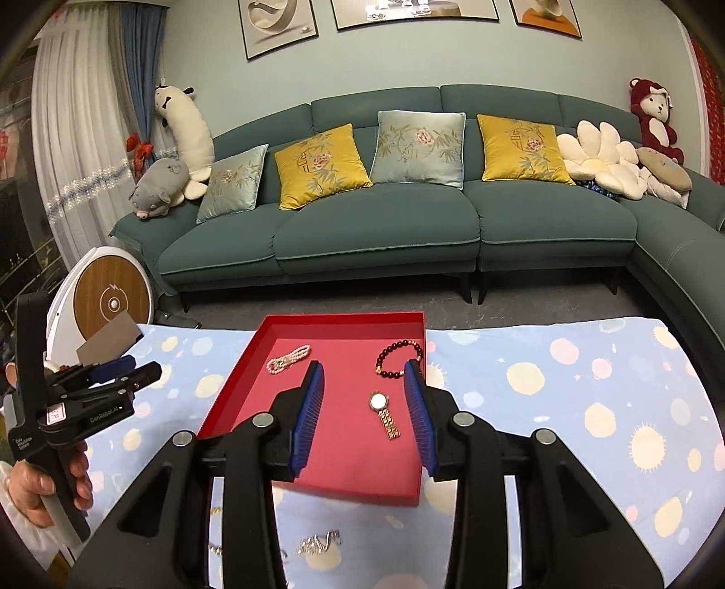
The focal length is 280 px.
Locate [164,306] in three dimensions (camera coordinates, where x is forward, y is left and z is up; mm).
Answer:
(1408, 1222, -80)

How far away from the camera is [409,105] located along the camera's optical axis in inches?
46.48

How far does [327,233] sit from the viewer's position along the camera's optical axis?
0.907 meters

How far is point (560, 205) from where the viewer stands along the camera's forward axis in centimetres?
75.1

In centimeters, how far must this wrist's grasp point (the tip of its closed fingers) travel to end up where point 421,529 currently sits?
18.9

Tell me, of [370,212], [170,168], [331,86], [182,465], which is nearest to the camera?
[182,465]

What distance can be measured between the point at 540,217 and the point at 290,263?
0.867 meters

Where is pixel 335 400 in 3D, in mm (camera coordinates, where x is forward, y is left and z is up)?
(326, 33, -131)

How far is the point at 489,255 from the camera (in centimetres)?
82.8

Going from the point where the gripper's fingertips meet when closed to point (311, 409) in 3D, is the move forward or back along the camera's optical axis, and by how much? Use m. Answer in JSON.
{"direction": "back", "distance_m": 0.041}

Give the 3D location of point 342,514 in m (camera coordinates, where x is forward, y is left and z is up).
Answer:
(0.205, 0.019, -0.210)

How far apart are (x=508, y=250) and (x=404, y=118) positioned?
0.773m

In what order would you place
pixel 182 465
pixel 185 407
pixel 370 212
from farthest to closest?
pixel 370 212 → pixel 185 407 → pixel 182 465

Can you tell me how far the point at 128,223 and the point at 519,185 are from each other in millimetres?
1821

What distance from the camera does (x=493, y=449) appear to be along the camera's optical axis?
6.1 centimetres

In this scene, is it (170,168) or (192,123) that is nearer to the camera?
(170,168)

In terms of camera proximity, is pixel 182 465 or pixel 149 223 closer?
pixel 182 465

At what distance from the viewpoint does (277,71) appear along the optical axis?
4.058ft

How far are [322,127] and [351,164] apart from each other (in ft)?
1.274

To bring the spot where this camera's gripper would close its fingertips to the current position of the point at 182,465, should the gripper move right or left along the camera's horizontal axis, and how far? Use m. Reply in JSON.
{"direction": "left", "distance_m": 0.047}

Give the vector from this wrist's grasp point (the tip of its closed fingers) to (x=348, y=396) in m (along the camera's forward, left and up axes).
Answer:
(0.199, 0.018, -0.090)

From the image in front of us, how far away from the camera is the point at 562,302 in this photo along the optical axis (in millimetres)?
906

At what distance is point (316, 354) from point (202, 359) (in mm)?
218

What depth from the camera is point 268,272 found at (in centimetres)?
100.8

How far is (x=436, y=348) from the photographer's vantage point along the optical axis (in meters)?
0.367

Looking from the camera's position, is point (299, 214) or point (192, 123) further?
point (192, 123)

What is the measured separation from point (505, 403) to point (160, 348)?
2.035ft
